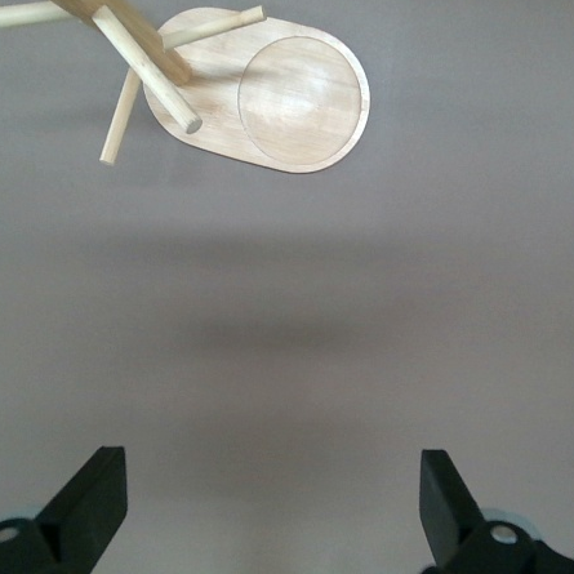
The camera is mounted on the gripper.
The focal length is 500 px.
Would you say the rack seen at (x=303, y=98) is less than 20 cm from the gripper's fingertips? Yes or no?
No.
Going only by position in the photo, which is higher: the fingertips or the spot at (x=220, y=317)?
The spot at (x=220, y=317).
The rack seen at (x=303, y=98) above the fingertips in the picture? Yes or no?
Yes.
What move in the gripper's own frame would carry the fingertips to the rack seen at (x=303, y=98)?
Right 0.7 cm, up 19.9 cm and forward 33.8 cm.
